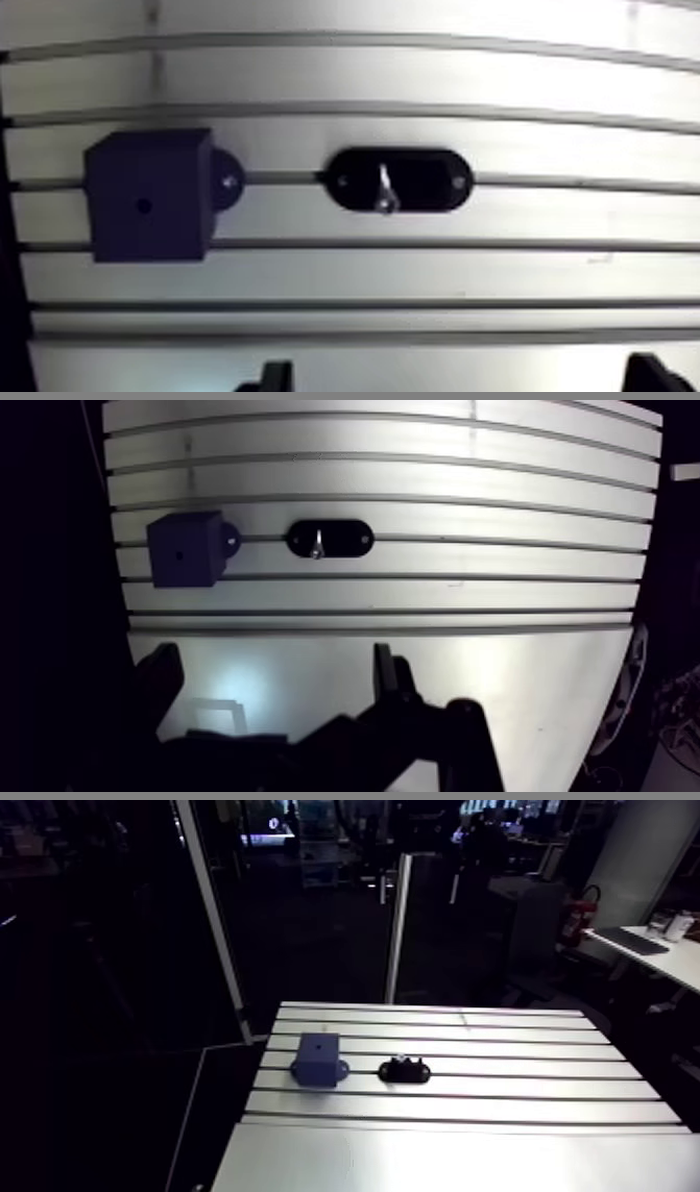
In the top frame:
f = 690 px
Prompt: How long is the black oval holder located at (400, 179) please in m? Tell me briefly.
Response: Looks like 0.110 m.

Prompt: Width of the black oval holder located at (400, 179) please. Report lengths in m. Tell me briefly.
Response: About 0.045 m, judging by the image.

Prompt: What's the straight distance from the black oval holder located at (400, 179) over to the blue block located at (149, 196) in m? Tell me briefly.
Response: That's roughly 0.173 m.

